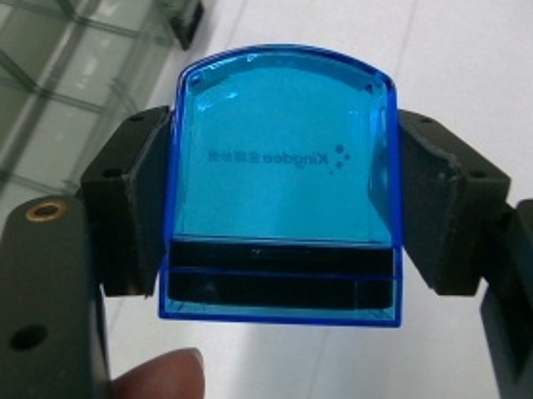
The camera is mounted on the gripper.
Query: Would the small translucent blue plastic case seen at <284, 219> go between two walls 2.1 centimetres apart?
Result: no
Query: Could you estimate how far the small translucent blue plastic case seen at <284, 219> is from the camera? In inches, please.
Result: Around 3.3 inches.
